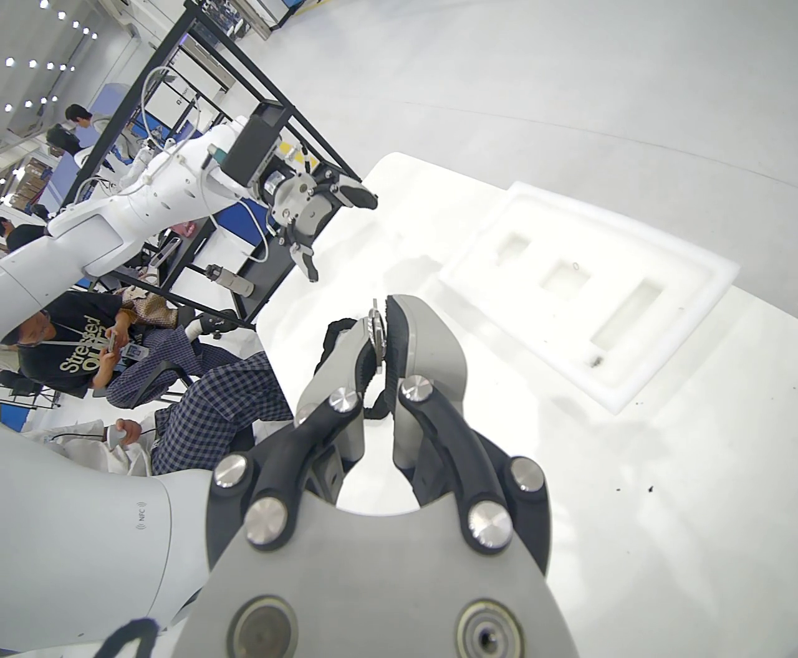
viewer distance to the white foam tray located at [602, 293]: 356mm
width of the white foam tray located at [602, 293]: 206mm
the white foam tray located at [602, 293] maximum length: 305mm
